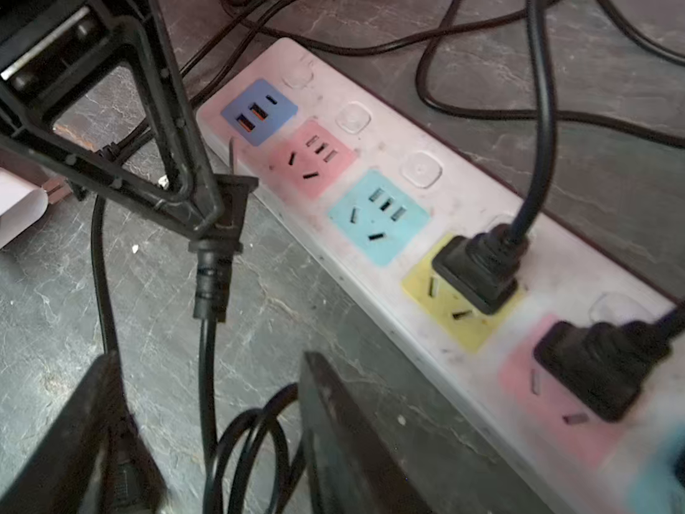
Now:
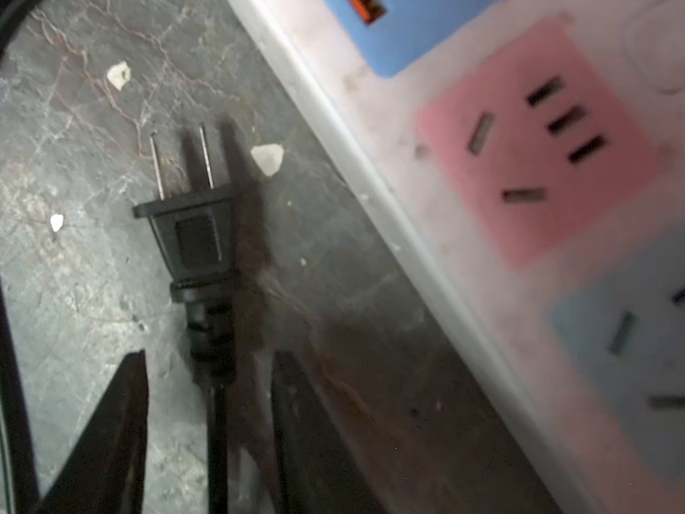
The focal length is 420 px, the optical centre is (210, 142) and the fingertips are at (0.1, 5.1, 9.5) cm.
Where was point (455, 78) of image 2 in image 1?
[281, 142]
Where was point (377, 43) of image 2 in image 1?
[253, 136]
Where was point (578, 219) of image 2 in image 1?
[331, 179]
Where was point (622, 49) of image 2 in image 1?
[336, 122]
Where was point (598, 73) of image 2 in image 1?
[329, 131]
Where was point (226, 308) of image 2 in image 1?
[227, 262]
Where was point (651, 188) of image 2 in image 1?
[354, 164]
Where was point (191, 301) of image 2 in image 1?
[203, 249]
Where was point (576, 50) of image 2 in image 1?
[320, 126]
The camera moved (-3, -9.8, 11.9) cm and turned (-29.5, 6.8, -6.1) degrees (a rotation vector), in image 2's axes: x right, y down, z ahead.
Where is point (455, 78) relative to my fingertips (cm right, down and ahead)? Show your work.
Match in image 1: (281, 142)
Lens distortion: small
Without the rotation = (281, 142) rotated by (29.5, -6.8, 6.1) degrees = (248, -87)
Disparity in x = 248 - 455 = -207 px
Pixels from centre = 248 - 210 = 38 px
Depth = (focal length * move right - pixels from centre * move ahead) / disparity = (420 * (-3) - 38 * 11.9) / (-207) = (-1260 - 452.2) / (-207) = -1712.2 / (-207) = 8.3 cm
Right of the camera = (x - centre x) * depth / focal length = (455 - 210) * 8.3 / 420 = 4.8 cm
Down from the camera = (y - centre y) * depth / focal length = (78 - 142) * 8.3 / 420 = -1.3 cm
Offset = (right, down, depth) - fingertips = (4.8, -1.3, 8.3) - (0.1, 5.1, 9.5) = (4.7, -6.4, -1.2) cm
If I closed now, would that point be between the fingertips? no
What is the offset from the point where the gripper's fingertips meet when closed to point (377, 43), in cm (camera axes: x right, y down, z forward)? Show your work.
Match in image 1: (253, 136)
Lens distortion: small
Without the rotation = (253, 136) rotated by (29.5, -6.8, 6.1) degrees = (218, -100)
Disparity in x = 218 - 377 = -159 px
Pixels from centre = 218 - 210 = 8 px
Depth = (focal length * move right - pixels from centre * move ahead) / disparity = (420 * (-3) - 8 * 11.9) / (-159) = (-1260 - 95.2) / (-159) = -1355.2 / (-159) = 8.5 cm
Right of the camera = (x - centre x) * depth / focal length = (377 - 210) * 8.5 / 420 = 3.4 cm
Down from the camera = (y - centre y) * depth / focal length = (43 - 142) * 8.5 / 420 = -2.0 cm
Offset = (right, down, depth) - fingertips = (3.4, -2.0, 8.5) - (0.1, 5.1, 9.5) = (3.3, -7.1, -1.0) cm
If I closed now, would that point be between the fingertips? no
